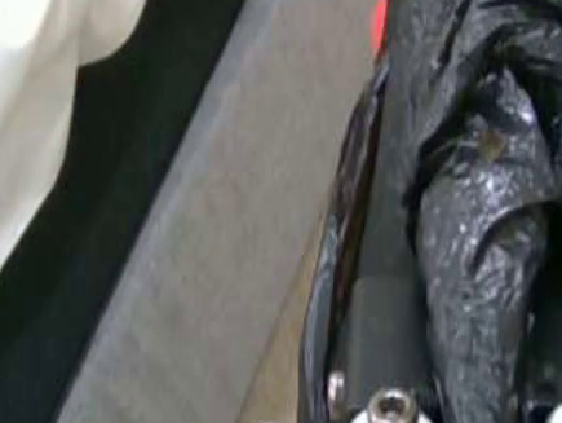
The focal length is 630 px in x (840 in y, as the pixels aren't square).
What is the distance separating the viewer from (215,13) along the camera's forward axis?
540 millimetres

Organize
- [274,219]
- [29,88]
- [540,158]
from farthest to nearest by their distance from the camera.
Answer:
1. [274,219]
2. [29,88]
3. [540,158]

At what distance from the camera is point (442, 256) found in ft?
0.333

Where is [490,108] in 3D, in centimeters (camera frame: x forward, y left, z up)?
(11.0, -3.8, 1.4)

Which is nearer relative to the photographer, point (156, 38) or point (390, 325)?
point (390, 325)

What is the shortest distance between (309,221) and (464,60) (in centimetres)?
53.9

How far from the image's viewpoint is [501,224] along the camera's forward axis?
9.9 centimetres

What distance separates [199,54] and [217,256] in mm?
120

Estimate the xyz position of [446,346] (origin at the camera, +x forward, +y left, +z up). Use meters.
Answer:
(0.095, -0.026, -0.016)

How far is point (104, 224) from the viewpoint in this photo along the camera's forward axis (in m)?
0.438

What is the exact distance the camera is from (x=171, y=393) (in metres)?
0.488

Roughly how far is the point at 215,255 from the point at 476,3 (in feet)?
1.398

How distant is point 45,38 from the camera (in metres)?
0.318

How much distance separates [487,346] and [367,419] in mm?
20

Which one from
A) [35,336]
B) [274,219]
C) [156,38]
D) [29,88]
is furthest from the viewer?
[274,219]

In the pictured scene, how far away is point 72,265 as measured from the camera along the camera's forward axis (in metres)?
0.416

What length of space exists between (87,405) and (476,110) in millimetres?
363

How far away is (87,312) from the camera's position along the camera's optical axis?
427 mm

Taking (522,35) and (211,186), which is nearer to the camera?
(522,35)

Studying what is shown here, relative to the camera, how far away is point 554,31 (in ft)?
0.361

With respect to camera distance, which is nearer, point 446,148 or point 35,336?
point 446,148

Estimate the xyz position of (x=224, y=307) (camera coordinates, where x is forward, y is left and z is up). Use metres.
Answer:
(0.541, 0.044, -0.060)

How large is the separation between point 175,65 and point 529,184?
42.0 centimetres
